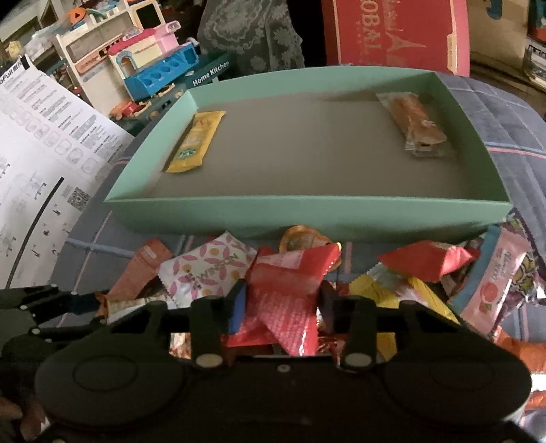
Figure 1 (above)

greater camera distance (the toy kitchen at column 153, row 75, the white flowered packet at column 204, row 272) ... The toy kitchen
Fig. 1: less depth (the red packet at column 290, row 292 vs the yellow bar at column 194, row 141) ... The red packet
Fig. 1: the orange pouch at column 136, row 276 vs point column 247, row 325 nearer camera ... Point column 247, row 325
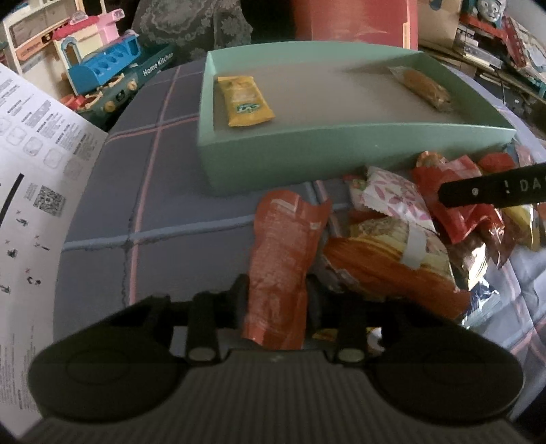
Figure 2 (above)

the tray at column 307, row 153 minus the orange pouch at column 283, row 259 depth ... 0.040 m
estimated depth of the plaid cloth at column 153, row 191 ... 0.224 m
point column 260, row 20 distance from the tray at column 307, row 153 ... 0.771 m
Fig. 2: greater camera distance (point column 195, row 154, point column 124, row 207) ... Point column 195, row 154
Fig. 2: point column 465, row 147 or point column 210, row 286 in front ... Point column 210, row 286
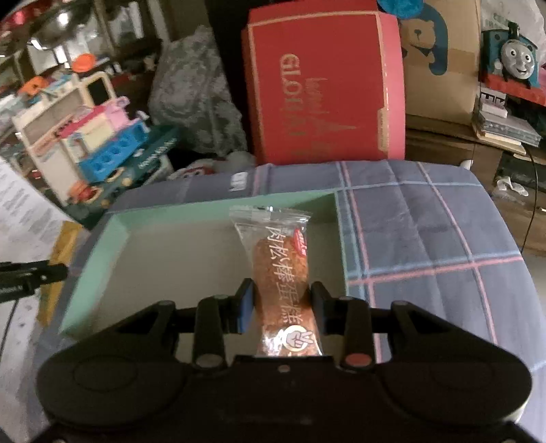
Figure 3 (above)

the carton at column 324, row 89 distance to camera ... 0.457 m
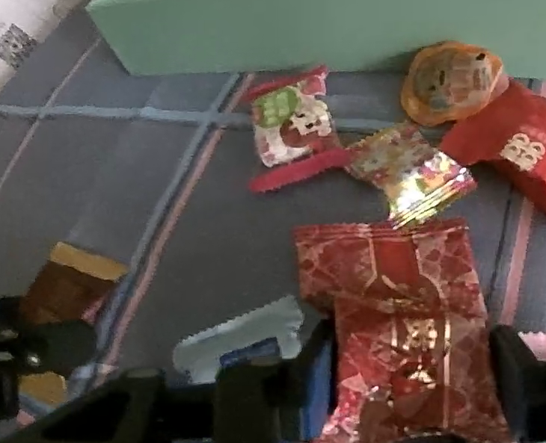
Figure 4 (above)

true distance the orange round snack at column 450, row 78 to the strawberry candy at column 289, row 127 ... 0.072 m
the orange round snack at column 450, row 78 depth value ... 0.212 m
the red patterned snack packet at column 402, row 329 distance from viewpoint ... 0.132 m
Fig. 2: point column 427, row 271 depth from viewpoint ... 0.119 m
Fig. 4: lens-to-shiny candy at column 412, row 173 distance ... 0.201 m
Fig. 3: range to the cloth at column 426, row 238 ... 0.309 m
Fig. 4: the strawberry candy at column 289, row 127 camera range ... 0.238 m
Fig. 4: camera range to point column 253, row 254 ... 0.227 m
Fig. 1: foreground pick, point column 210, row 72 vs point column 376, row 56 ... Point column 376, row 56
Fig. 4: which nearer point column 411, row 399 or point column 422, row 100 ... Point column 411, row 399
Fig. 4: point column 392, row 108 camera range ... 0.238 m
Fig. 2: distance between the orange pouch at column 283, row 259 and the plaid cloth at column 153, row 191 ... 0.149 m
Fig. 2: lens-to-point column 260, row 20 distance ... 0.657 m
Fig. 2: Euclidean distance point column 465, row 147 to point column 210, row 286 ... 0.291 m
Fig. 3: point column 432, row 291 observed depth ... 0.258 m
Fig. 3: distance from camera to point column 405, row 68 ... 0.438 m
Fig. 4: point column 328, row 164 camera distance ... 0.226 m
